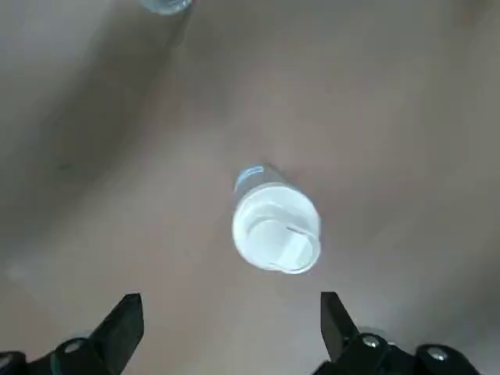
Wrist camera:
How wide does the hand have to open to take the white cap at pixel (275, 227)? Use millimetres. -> 58
